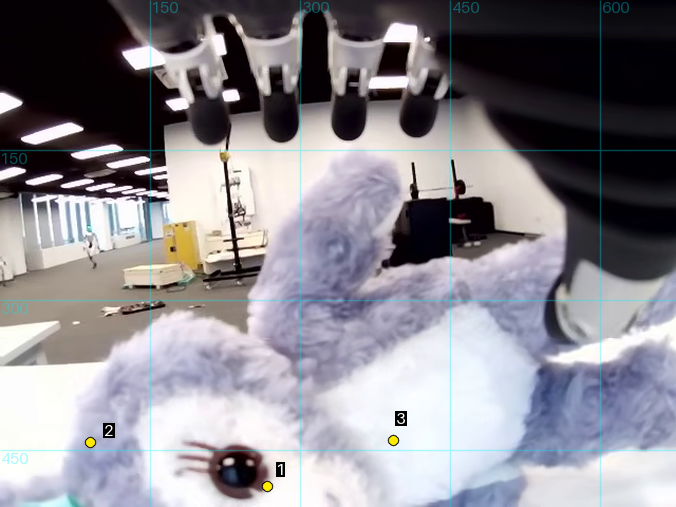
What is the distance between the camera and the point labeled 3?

About 5.0 in

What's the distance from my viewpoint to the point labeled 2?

About 4.0 in

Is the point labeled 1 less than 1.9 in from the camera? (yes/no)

No

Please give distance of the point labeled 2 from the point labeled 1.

About 2.1 in

